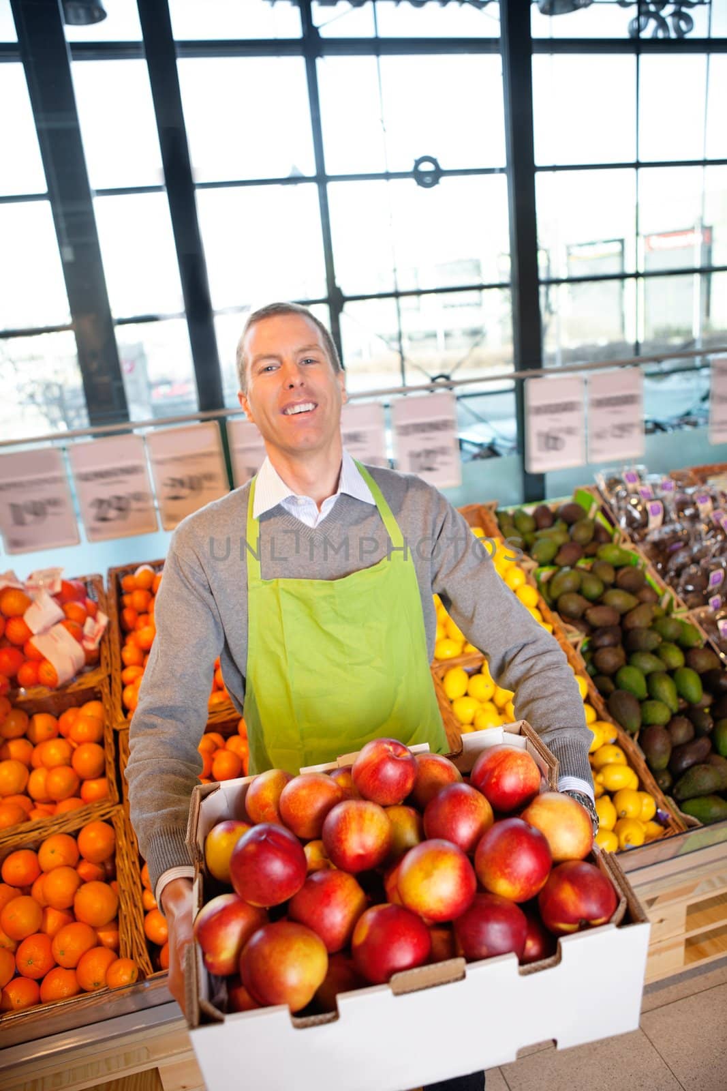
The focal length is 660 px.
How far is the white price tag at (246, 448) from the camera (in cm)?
264.8
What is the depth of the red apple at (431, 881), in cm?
79.0
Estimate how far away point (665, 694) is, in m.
2.51
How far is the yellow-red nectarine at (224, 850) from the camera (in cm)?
93.0
